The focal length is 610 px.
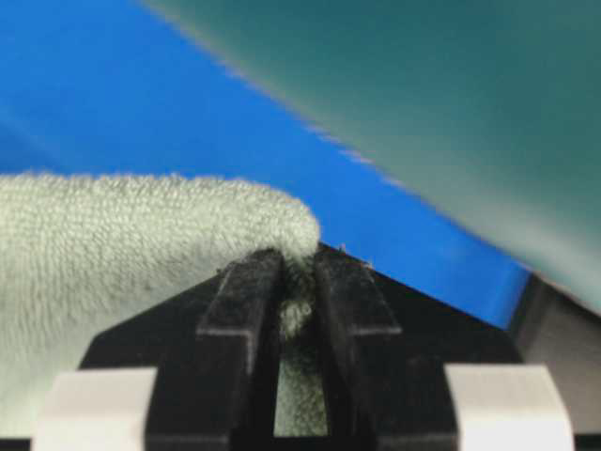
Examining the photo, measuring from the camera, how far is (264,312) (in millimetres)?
110

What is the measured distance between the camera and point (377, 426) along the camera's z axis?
0.256ft

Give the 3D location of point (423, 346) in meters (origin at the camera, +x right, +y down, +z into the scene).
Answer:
(0.018, 0.016, 0.086)

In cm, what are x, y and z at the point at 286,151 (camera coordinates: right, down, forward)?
(-0.7, -5.9, 43.5)

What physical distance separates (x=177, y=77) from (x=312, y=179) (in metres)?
0.119

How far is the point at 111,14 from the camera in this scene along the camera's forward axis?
1.414 feet

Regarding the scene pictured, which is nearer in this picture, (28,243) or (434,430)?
(434,430)

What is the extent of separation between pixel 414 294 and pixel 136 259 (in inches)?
3.08

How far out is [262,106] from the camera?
44.3cm

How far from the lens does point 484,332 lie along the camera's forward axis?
8.9 cm

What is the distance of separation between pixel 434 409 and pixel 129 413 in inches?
1.52

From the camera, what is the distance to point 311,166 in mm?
438

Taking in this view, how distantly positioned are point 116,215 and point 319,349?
0.062 meters

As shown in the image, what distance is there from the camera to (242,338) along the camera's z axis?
9.2 centimetres

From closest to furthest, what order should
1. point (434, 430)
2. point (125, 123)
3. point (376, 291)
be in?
point (434, 430)
point (376, 291)
point (125, 123)

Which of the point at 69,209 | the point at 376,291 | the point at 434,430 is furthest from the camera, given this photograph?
the point at 69,209

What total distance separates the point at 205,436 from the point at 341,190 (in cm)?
37.2

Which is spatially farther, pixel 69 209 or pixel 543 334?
pixel 543 334

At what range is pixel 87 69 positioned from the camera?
1.335ft

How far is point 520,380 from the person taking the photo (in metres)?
0.078

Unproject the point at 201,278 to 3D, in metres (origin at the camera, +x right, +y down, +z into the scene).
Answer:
(-0.024, 0.011, 0.156)

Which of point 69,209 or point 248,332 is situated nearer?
point 248,332

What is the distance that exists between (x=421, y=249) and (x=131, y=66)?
0.241 meters
